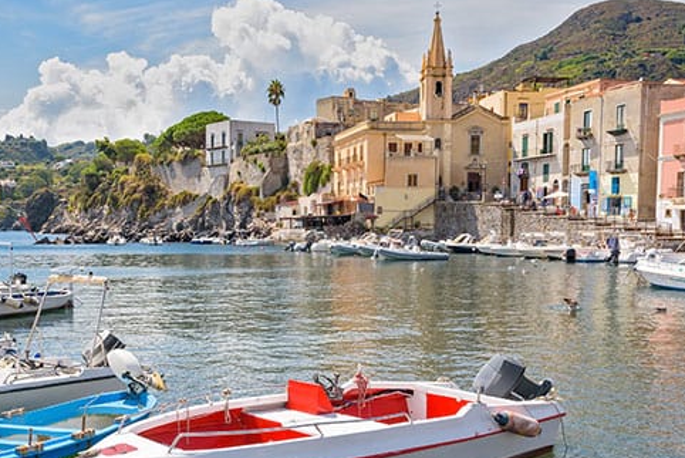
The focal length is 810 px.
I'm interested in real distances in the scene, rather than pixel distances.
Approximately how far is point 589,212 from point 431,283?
99.5ft

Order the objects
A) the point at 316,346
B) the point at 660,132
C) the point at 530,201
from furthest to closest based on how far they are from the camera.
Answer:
the point at 530,201
the point at 660,132
the point at 316,346

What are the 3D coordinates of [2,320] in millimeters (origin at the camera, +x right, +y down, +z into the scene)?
(-13110, 3517, 30318)

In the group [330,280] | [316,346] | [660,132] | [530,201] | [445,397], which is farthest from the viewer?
[530,201]

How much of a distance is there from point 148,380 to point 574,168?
61.8m

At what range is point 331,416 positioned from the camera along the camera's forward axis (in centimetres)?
1084

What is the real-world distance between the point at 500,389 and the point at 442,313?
685 inches

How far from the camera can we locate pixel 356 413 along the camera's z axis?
11656mm

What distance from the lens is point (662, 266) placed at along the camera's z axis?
38.8 meters

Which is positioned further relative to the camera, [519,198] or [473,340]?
[519,198]

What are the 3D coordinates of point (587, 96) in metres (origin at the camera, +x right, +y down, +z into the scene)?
(20.62, -11.14, 70.44)

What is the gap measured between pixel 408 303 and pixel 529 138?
48.4 metres

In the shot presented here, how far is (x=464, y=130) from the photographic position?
3209 inches

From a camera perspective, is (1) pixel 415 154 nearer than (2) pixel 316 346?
No

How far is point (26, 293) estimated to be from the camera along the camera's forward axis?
31.9 m

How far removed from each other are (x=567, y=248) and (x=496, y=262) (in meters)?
4.81

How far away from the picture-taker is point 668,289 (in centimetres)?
3821

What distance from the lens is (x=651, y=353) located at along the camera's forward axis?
21.6 m

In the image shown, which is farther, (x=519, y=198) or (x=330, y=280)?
(x=519, y=198)

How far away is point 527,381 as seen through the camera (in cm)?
1275

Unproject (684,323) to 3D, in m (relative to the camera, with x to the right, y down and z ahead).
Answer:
(11.31, 3.16, 27.38)

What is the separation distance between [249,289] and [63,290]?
30.8ft

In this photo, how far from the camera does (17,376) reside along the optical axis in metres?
13.6
